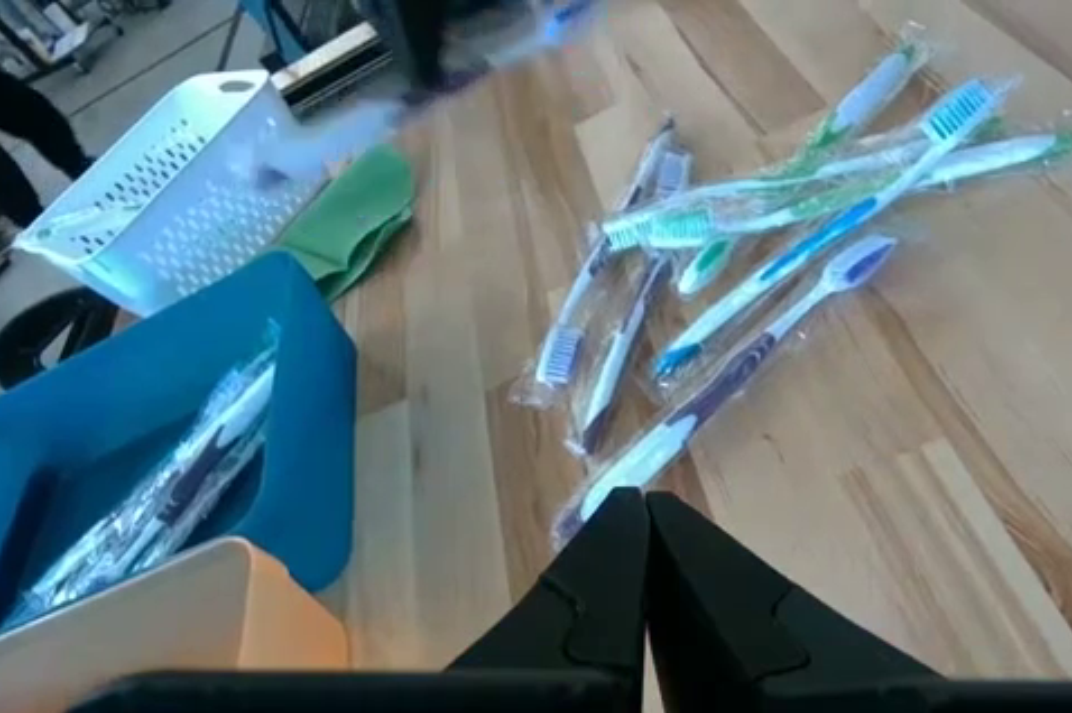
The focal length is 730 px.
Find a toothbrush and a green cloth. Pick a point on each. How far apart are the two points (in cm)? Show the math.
Toothbrush: pixel (664, 440), depth ≈ 29.4 cm
Green cloth: pixel (350, 220), depth ≈ 50.3 cm
Offset in the image plane ≈ 24.0 cm
Depth offset = 50.3 - 29.4 = 20.9 cm
Total distance = sqrt(offset in the image plane^2 + depth offset^2) = sqrt(24.0^2 + 20.9^2) = 31.8 cm
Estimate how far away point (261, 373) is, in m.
0.399
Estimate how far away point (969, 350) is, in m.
0.272
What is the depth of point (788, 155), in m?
0.375
